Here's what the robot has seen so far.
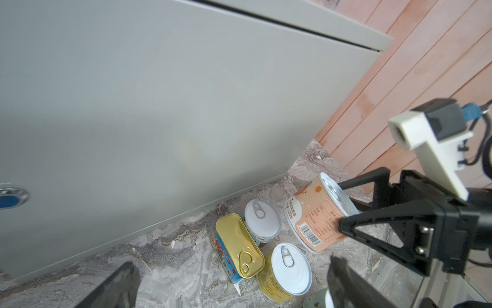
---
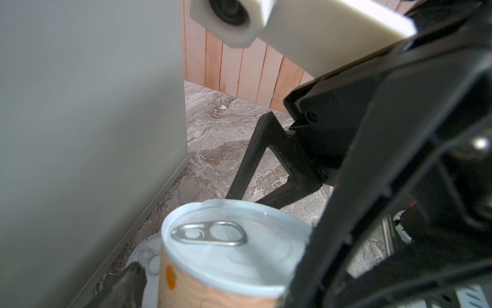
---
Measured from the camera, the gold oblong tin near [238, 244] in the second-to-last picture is 329 mm away.
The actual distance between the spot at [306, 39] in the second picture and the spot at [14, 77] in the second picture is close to 161 mm.
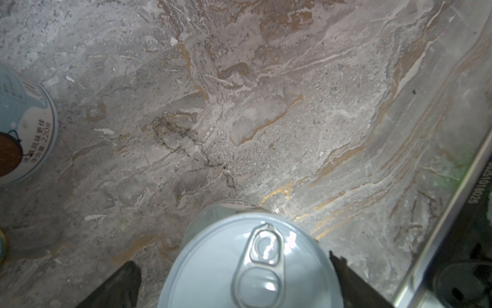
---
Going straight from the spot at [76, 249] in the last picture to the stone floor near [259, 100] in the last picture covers 159 mm.
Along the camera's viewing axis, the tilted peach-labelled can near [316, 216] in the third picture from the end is 228 mm out.
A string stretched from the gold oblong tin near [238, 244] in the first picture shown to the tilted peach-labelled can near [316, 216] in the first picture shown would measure 158 mm.
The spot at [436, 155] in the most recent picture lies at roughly 183 mm from the camera.
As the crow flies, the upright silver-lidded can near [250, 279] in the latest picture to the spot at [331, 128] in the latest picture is 130 mm.
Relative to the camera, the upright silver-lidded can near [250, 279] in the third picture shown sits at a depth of 76 mm.
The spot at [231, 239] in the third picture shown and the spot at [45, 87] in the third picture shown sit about 160 mm from each other.
